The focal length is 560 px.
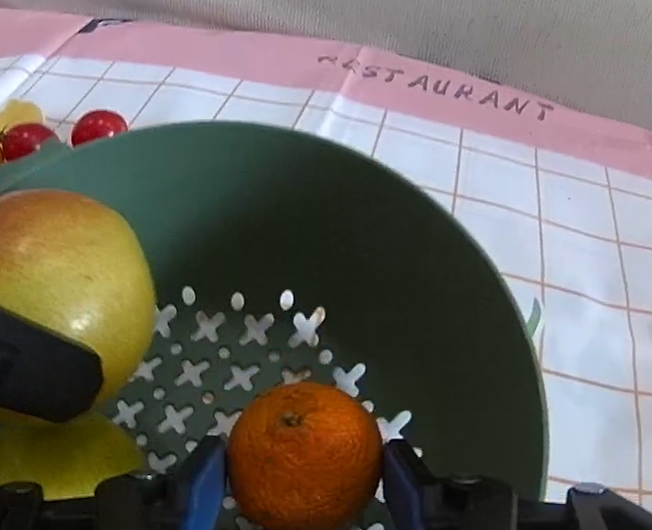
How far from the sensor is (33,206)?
0.127 m

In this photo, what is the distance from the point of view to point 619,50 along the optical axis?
1.294 ft

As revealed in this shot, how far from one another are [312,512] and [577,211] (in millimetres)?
249

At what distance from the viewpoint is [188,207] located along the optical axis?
21.0 cm

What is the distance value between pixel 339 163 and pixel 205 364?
0.098 metres

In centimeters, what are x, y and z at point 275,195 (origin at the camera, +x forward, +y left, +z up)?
(20.2, 1.8, 2.5)

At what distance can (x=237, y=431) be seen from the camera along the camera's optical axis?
137 mm

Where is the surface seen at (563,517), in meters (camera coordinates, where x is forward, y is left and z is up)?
(0.084, -0.041, -0.042)

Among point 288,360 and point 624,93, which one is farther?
point 624,93

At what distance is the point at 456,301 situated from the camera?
0.542 feet

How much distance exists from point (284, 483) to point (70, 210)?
84 mm

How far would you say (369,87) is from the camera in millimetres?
373

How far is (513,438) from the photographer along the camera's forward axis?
0.437 feet

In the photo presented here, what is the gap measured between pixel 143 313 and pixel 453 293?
8.8 cm

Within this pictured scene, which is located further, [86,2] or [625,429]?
[86,2]

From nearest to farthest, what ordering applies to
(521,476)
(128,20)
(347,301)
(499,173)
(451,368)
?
(521,476) < (451,368) < (347,301) < (499,173) < (128,20)

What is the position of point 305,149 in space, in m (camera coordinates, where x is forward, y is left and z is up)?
(0.187, 0.006, 0.038)

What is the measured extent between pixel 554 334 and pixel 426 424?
100mm

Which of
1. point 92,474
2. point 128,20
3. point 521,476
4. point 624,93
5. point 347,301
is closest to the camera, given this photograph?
point 521,476

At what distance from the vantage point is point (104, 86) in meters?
0.356

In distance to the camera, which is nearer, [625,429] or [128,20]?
[625,429]

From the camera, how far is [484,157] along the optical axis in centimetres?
32.9

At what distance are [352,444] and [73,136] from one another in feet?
0.813
